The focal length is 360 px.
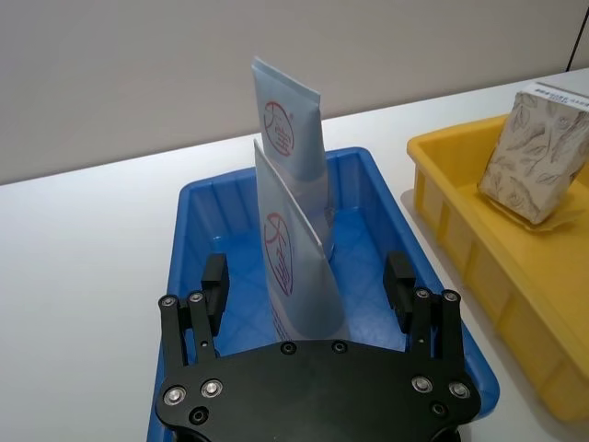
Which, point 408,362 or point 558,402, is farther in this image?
point 558,402

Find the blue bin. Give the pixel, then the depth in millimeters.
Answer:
(198, 197), 355 millimeters

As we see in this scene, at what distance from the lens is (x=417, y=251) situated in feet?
0.83

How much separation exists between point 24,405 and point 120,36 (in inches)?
14.48

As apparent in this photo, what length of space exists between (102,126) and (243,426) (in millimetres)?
464

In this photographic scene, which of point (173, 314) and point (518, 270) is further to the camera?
point (518, 270)

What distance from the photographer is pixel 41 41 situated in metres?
0.39

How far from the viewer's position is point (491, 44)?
1.654 ft

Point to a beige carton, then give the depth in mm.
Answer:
[538, 157], 304 mm

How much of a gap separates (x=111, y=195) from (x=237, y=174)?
200 millimetres

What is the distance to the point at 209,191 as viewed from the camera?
353 millimetres

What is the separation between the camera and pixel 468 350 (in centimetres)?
20.1

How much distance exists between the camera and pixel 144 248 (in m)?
0.38

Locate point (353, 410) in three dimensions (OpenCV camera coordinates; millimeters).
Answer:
(18, 55, 105)

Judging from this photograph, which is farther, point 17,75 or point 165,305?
point 17,75

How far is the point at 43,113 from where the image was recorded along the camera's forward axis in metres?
0.43

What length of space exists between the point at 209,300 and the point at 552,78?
638 millimetres

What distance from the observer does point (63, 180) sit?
1.582 feet

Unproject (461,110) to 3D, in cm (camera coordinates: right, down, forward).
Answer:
(24.1, -15.9, 51.6)
